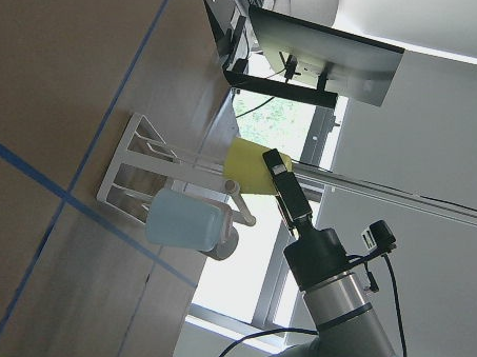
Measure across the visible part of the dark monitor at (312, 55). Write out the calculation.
Actual size ≈ 31.0 cm
Opposite edges: (258, 40), (392, 77)
Apparent size = sqrt((392 - 258)^2 + (77 - 40)^2) = 139 px
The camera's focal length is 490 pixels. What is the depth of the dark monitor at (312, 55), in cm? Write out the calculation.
Depth = focal length * actual size / apparent size = 490 * 31.0 / 139 = 109.3 cm
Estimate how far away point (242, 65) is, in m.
1.463
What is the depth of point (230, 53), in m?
1.257
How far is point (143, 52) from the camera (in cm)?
67.7
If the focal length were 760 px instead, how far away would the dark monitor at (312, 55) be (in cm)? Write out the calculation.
Depth = focal length * actual size / apparent size = 760 * 31.0 / 139 = 169.5 cm
